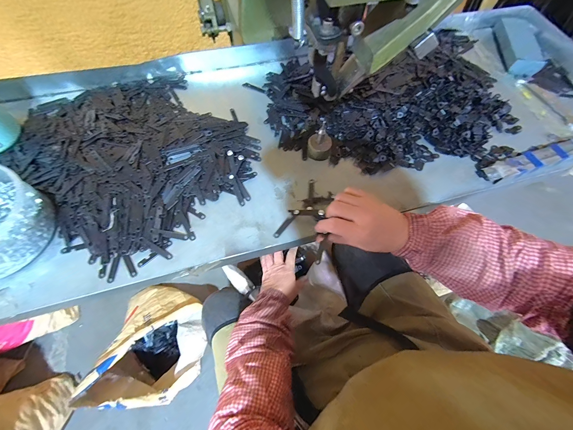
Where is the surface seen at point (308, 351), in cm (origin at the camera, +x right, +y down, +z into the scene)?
(4.2, 26.2, 46.8)

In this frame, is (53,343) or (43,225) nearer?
(43,225)

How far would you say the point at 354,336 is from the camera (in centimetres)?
44.7

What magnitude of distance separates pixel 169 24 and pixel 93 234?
1098 mm

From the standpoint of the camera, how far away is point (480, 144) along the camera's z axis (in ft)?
1.415

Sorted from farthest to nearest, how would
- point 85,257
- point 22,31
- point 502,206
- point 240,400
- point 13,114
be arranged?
point 502,206, point 22,31, point 13,114, point 85,257, point 240,400

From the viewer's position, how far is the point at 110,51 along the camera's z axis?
1.074 metres

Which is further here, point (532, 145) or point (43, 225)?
point (532, 145)

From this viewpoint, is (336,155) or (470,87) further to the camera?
(470,87)

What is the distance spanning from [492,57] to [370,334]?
657mm

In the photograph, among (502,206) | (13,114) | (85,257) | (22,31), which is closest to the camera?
(85,257)

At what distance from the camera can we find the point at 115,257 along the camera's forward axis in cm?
34.0

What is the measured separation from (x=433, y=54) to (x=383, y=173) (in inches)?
12.46

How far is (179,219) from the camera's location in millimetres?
363

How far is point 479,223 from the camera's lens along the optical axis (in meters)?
0.329

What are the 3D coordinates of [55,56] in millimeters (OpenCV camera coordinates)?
(-984, -673, 1037)

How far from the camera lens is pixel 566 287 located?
0.276 m

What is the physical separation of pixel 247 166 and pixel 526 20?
0.731 meters

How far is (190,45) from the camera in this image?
1124 millimetres

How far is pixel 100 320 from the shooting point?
104.5 centimetres

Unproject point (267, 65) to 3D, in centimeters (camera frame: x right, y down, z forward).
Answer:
(-3.9, -31.4, 51.3)

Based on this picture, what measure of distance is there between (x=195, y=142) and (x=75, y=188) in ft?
0.623

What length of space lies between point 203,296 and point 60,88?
0.907 meters
